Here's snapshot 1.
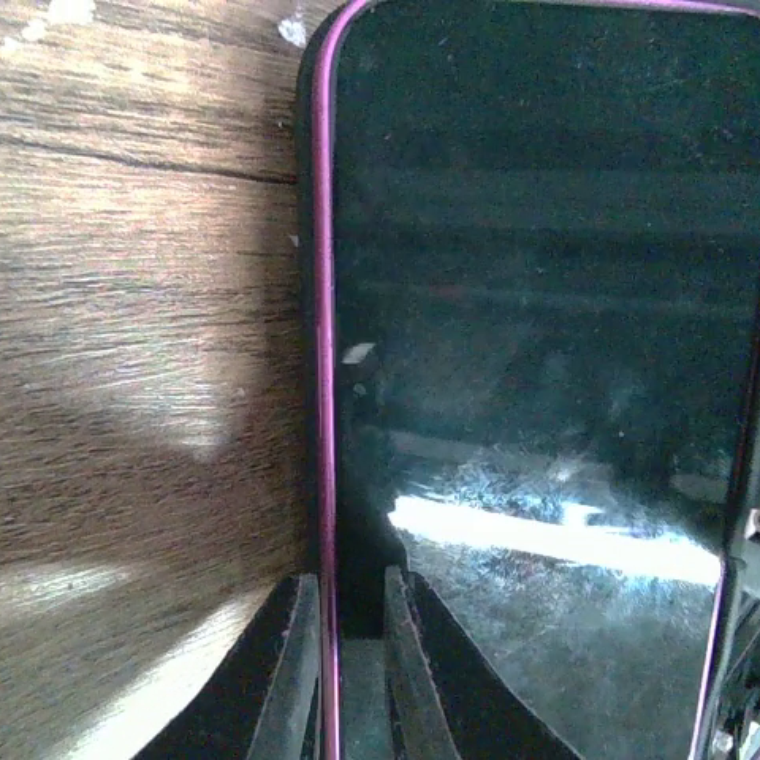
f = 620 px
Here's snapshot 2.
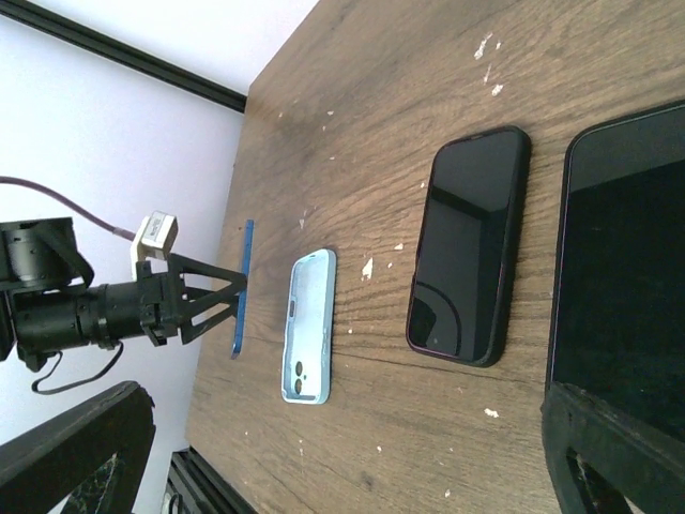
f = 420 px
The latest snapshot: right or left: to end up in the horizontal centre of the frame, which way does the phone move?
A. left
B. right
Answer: A. left
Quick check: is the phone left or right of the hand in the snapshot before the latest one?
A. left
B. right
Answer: B. right
